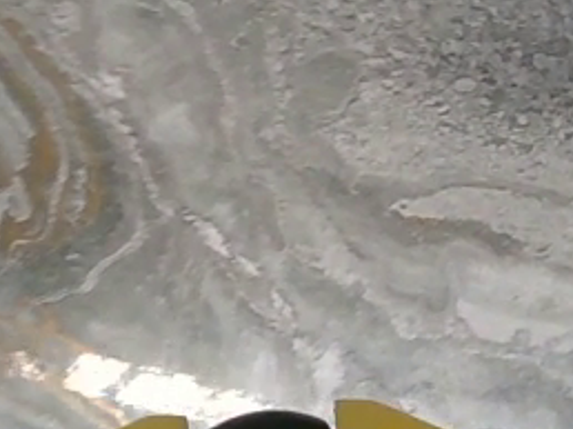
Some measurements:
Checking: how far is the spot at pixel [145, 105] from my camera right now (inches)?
Estimated at 6.2 inches.
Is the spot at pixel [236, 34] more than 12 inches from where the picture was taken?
No.
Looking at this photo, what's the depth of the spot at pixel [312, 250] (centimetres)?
15.6 centimetres from the camera.
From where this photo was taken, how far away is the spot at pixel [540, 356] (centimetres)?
Somewhere near 15.0 centimetres.
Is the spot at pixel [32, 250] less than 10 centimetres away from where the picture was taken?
No.
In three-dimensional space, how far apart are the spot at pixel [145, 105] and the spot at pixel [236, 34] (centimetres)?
Looks like 2.2 centimetres.
